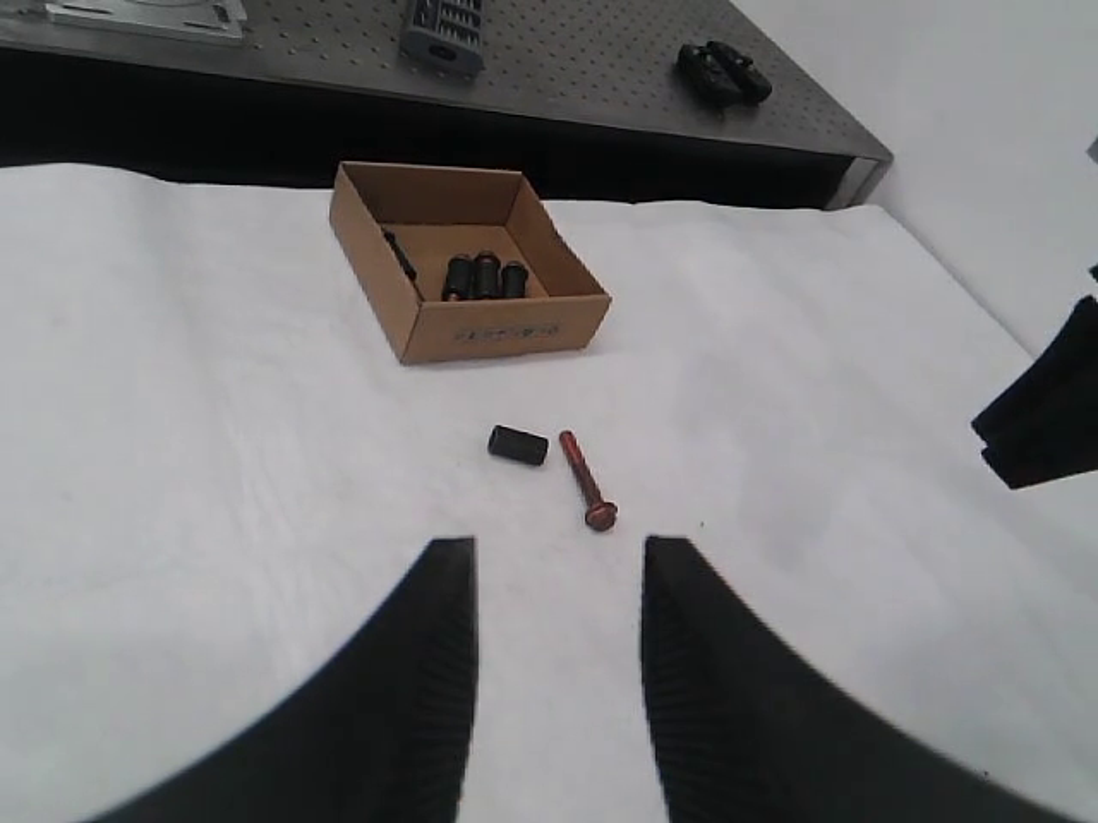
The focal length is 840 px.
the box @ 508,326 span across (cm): 16.0
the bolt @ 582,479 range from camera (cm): 50.3
